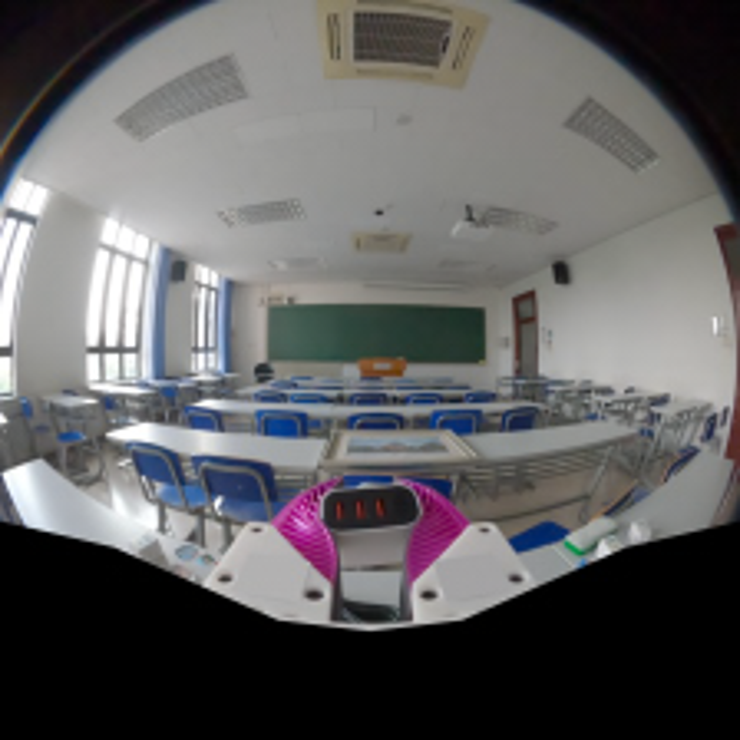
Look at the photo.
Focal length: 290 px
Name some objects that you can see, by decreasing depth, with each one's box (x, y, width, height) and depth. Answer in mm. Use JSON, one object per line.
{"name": "green chalkboard", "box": [268, 304, 218, 59], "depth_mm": 6878}
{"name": "brown door", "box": [512, 291, 26, 86], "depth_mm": 6214}
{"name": "orange wooden podium", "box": [357, 357, 49, 20], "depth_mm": 5851}
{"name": "black wall speaker", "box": [552, 261, 20, 23], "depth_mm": 4384}
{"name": "black wall speaker", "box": [172, 261, 16, 20], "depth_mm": 4288}
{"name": "blue curtain", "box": [142, 244, 30, 136], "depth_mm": 3647}
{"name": "blue chair", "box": [254, 410, 53, 26], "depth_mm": 1938}
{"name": "blue chair", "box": [502, 406, 36, 27], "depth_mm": 1928}
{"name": "blue chair", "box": [429, 410, 53, 26], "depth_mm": 1904}
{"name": "blue chair", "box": [347, 413, 56, 16], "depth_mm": 1823}
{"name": "blue chair", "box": [185, 406, 40, 27], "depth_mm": 1771}
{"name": "blue chair", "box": [192, 456, 95, 92], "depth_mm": 1024}
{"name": "blue chair", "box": [126, 443, 85, 102], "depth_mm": 1002}

